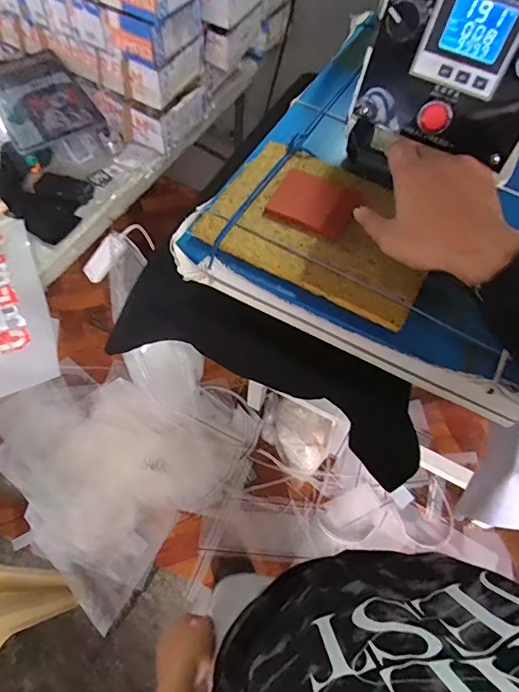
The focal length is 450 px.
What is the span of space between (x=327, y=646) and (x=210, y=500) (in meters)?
1.126

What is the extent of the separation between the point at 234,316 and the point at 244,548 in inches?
37.24

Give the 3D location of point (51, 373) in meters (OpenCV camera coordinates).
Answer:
(-0.357, 0.047, 0.771)

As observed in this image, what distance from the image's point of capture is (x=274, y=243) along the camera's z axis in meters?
0.500

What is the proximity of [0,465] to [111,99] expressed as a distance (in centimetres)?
101.2

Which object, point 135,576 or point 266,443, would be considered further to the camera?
point 266,443

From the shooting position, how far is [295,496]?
4.527 ft

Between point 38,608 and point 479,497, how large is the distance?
3.094ft

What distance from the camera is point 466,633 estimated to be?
27.6 cm

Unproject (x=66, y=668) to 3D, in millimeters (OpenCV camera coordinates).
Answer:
(-502, 838, 1168)

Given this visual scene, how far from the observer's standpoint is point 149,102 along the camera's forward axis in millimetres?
902

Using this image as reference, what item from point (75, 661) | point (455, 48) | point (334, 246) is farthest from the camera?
point (75, 661)

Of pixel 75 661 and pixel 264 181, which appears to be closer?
pixel 264 181

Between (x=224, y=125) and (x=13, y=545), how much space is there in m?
1.428

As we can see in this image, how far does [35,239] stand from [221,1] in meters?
0.582

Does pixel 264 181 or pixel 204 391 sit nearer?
pixel 264 181

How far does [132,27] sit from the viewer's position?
770mm

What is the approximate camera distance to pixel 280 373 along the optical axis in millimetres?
655

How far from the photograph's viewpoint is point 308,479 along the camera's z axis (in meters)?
1.378

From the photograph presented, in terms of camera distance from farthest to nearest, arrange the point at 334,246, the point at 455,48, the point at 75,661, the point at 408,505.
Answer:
the point at 408,505 > the point at 75,661 > the point at 334,246 > the point at 455,48

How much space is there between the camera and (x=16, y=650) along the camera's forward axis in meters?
1.172

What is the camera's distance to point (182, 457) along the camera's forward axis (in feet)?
4.642

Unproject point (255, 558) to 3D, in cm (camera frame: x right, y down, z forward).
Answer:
(-1.2, 60.0, 126.9)
